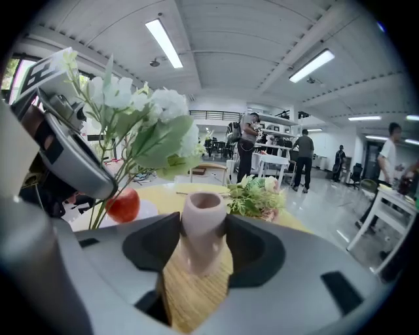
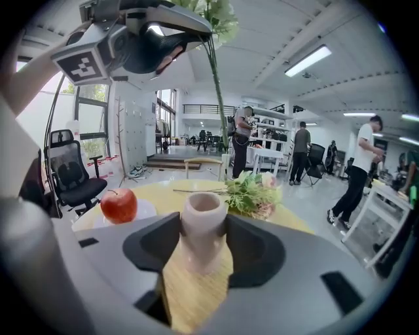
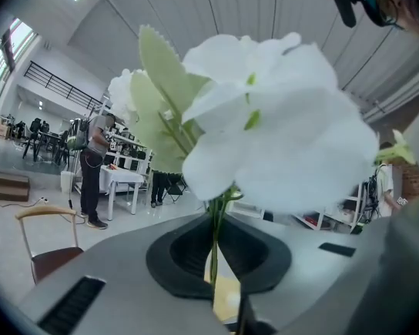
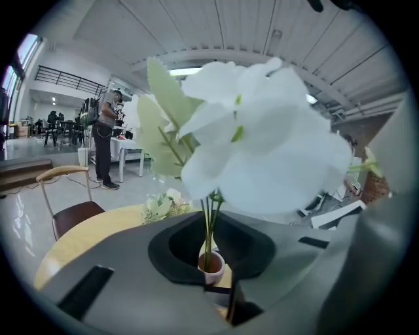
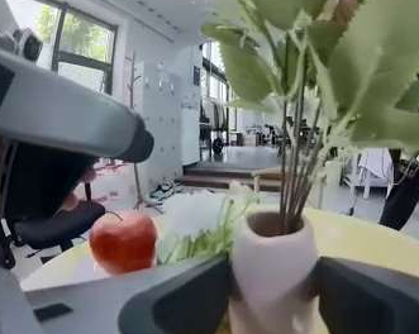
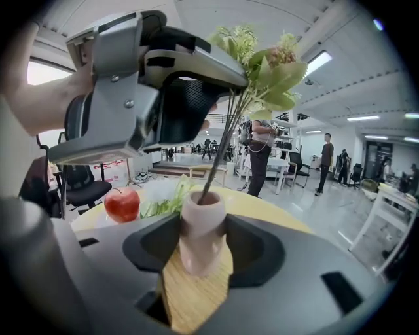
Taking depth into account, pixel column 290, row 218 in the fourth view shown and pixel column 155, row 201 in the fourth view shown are 2407mm apart.
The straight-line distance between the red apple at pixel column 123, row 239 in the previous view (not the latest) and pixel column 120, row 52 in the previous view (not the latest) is 3189mm.
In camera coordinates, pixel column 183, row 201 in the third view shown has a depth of 3521mm.
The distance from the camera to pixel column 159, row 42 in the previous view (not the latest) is 3124mm.
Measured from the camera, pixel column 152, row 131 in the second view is 3069mm away.
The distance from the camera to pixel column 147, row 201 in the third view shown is 2764mm.
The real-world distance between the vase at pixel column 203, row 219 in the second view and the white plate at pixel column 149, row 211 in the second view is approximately 199mm.
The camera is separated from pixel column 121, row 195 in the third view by 2533mm.
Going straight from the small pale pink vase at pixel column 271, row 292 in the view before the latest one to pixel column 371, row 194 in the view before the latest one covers 2890mm.
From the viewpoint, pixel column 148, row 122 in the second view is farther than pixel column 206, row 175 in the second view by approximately 446mm.
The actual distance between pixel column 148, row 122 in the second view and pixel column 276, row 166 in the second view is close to 3755mm.
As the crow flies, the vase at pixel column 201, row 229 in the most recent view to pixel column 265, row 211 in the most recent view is 281mm.
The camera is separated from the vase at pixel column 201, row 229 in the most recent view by 64mm.
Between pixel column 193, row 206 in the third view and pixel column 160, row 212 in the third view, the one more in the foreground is pixel column 160, row 212 in the third view.
